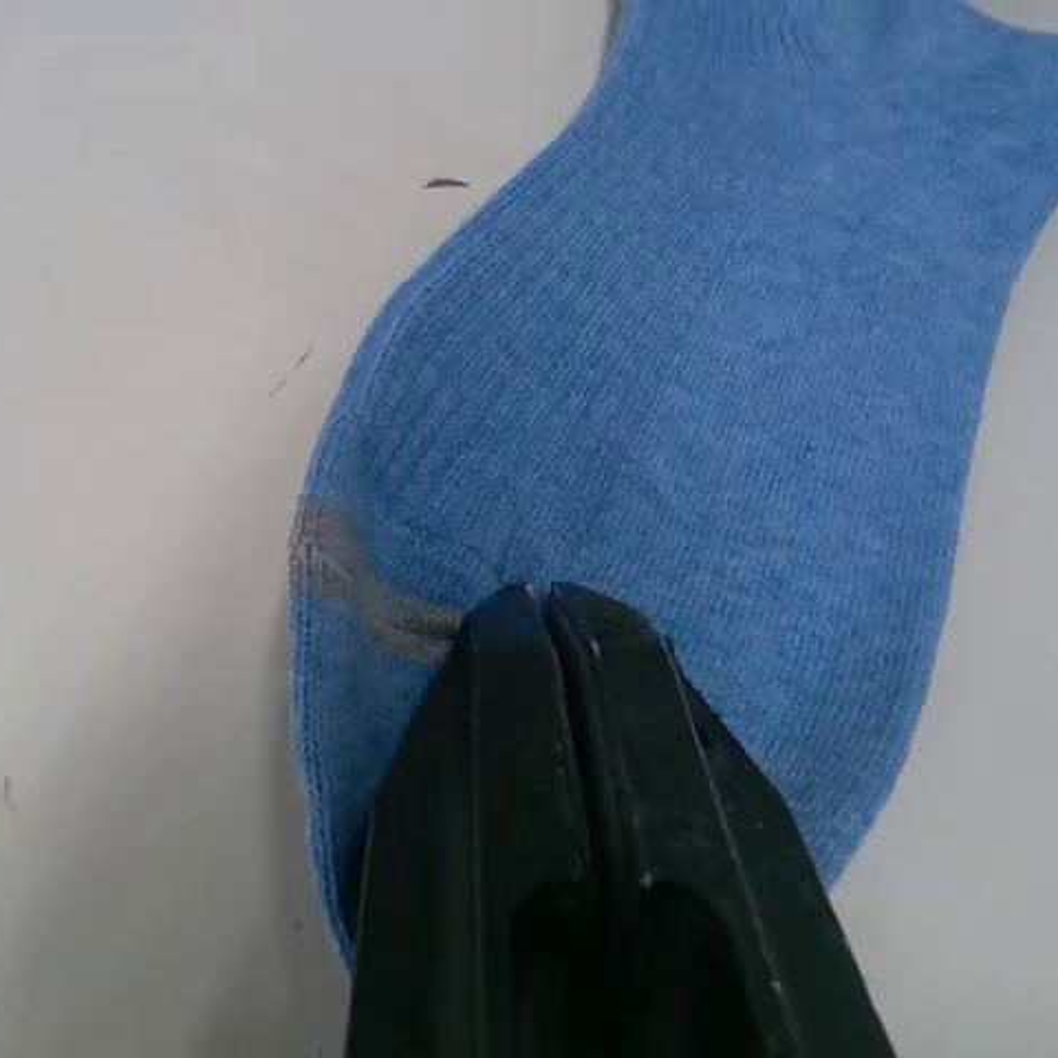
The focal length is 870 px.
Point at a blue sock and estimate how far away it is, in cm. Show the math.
Position in the image: (679, 380)
Edge pixels: (358, 353), (950, 570)
Apparent size = sqrt((950 - 358)**2 + (570 - 353)**2) = 631 px
Real size ~ 7.8 cm
Depth = focal length * real size / apparent size = 870 * 7.8 / 631 = 10.8 cm
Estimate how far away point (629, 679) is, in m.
0.07
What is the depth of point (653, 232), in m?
0.12
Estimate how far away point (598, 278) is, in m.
0.12
